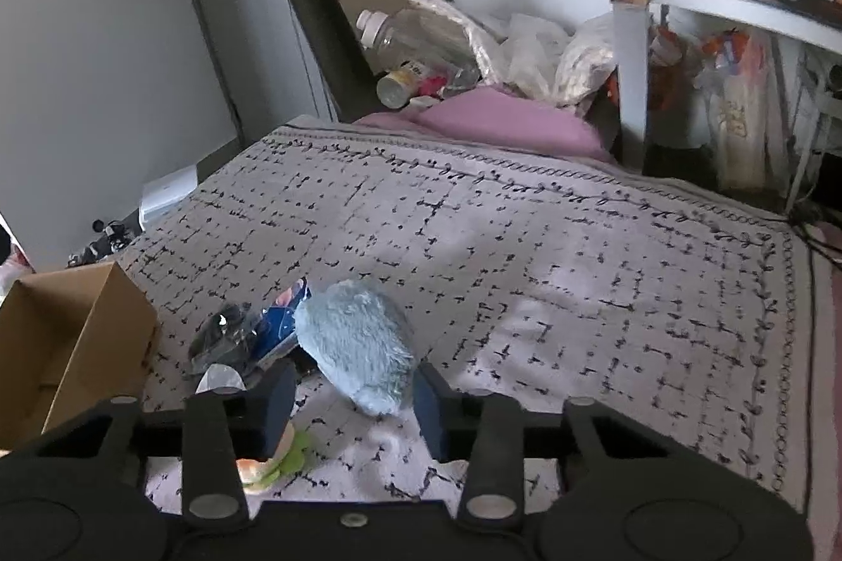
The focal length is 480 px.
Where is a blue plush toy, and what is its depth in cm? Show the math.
Pixel: (356, 332)
Endpoints: (322, 291), (405, 396)
Apparent span = sqrt((405 - 322)^2 + (396 - 291)^2) = 134 px
Real span: about 8.9 cm
Depth = focal length * real span / apparent span = 480 * 8.9 / 134 = 31.9 cm
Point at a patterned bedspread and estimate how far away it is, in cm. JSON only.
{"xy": [542, 281], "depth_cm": 37.1}
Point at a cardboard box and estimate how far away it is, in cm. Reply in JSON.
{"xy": [68, 324], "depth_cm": 43.5}
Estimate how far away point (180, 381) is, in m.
0.388
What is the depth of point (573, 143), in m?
0.529
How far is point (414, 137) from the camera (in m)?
0.586
